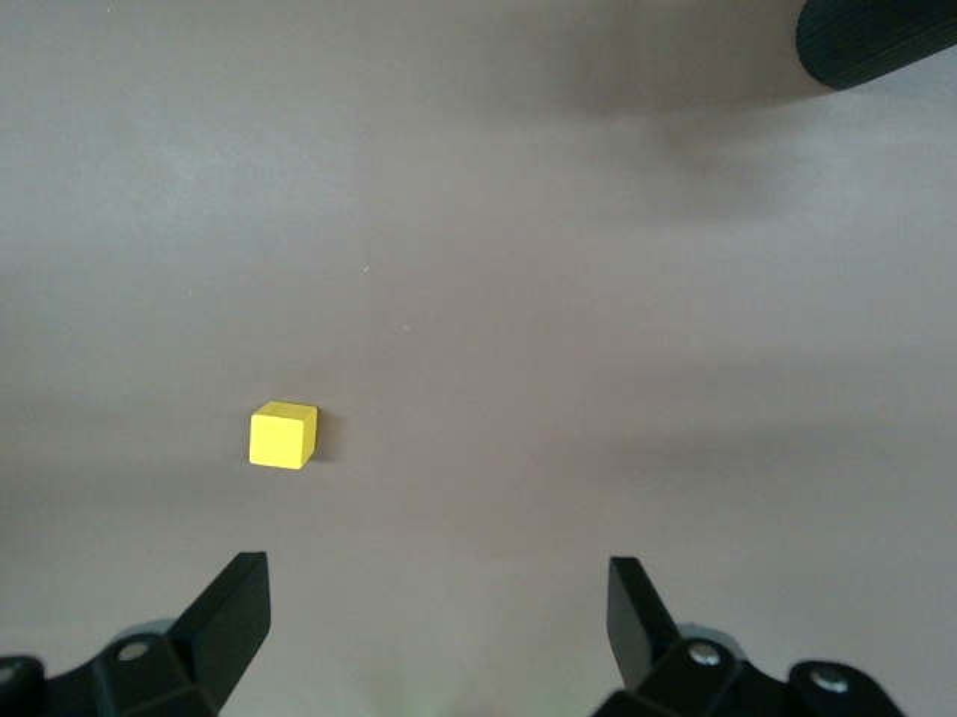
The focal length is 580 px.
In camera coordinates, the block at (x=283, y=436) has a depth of 53.7 centimetres.
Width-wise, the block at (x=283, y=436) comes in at 6.1 centimetres.
